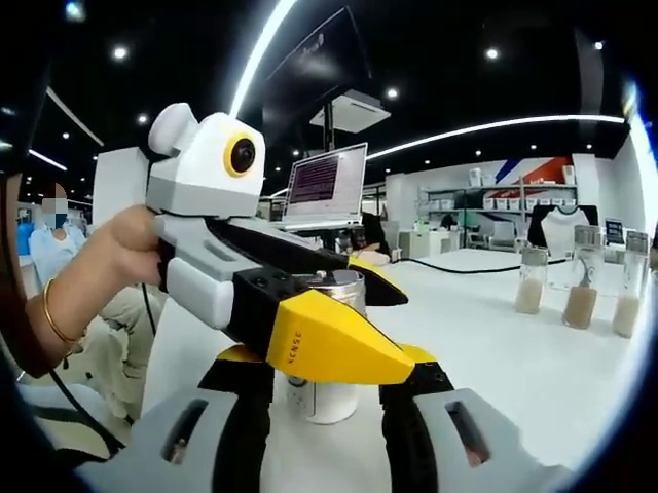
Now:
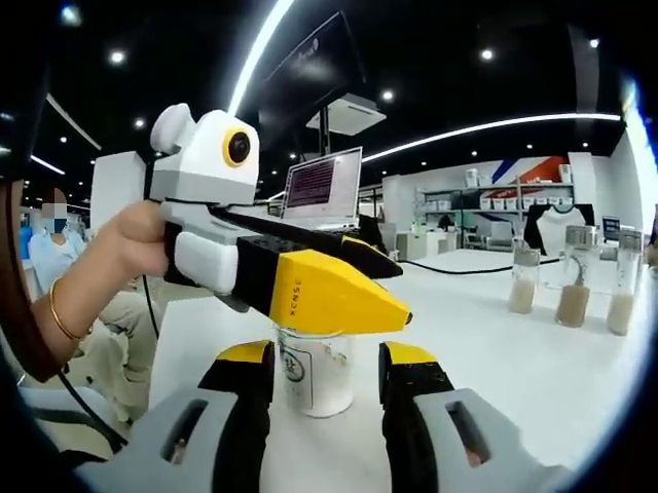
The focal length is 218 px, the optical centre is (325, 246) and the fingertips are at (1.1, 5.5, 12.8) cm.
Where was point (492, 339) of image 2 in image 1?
[499, 340]
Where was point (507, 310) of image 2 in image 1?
[514, 311]
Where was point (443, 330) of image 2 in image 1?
[449, 330]
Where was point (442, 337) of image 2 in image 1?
[444, 336]
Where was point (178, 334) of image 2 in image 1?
[175, 331]
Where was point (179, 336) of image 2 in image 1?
[176, 333]
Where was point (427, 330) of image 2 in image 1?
[429, 329]
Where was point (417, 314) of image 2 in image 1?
[420, 315]
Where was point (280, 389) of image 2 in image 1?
[281, 395]
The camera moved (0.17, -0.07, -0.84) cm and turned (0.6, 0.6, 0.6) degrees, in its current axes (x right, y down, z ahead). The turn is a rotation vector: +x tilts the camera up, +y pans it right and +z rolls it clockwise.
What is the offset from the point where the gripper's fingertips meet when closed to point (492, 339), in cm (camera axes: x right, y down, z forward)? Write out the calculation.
Match in image 1: (499, 340)
Lens distortion: too large to triangulate
Depth by eye ≈ 16.3 cm
Right of the camera ≈ 17.7 cm
Down from the camera ≈ 9.9 cm
From the fingertips = (right, down, depth) - fingertips = (17.7, 9.9, 16.3) - (1.1, 5.5, 12.8) = (16.6, 4.4, 3.5) cm
If I closed now, would that point be between the fingertips? no
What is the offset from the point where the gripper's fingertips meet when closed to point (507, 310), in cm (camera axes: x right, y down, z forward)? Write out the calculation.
Match in image 1: (514, 311)
Lens distortion: too large to triangulate
Depth by eye ≈ 22.0 cm
Right of the camera ≈ 26.1 cm
Down from the camera ≈ 9.3 cm
From the fingertips = (right, down, depth) - fingertips = (26.1, 9.3, 22.0) - (1.1, 5.5, 12.8) = (25.0, 3.8, 9.2) cm
If I closed now, would that point be between the fingertips? no
